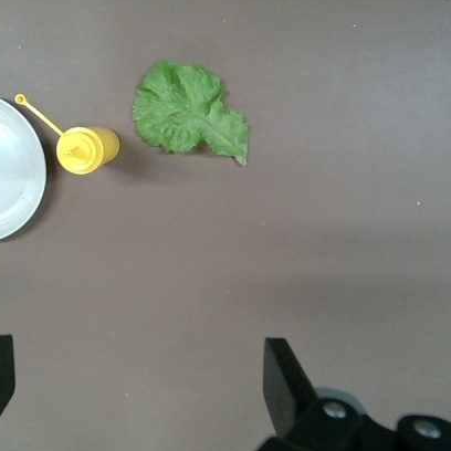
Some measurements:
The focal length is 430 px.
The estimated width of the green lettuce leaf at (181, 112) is 142 mm.
